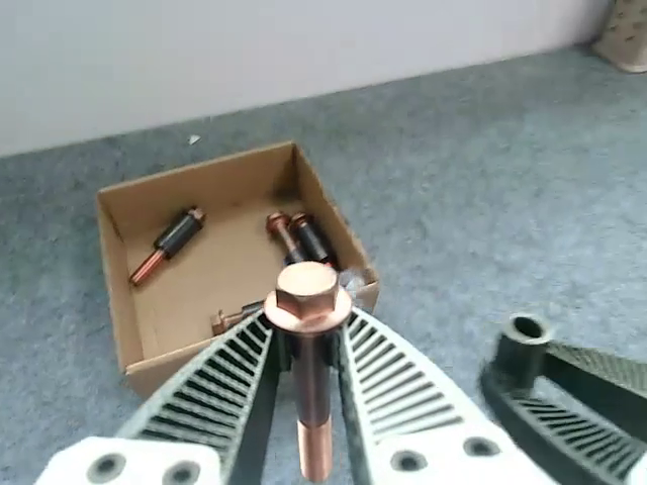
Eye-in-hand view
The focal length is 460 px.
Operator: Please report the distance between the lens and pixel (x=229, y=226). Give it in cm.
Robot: 37.0
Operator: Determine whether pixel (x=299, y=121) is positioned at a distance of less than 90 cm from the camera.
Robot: yes
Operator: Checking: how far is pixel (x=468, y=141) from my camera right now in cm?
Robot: 44.4
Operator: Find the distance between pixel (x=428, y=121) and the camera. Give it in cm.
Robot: 46.3
